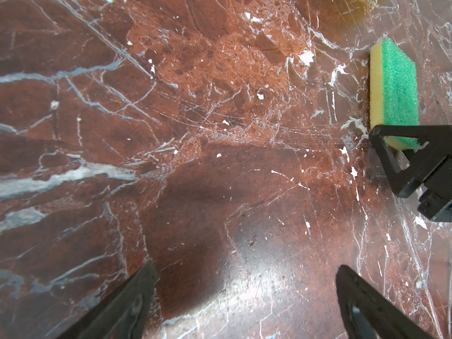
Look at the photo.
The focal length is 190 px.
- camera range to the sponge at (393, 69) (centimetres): 23.0
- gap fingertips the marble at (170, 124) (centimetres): 10.1
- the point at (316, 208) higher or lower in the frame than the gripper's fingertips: higher
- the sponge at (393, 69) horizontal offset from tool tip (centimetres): 18.1 right
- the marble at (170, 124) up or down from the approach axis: up
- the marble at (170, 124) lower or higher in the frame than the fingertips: higher
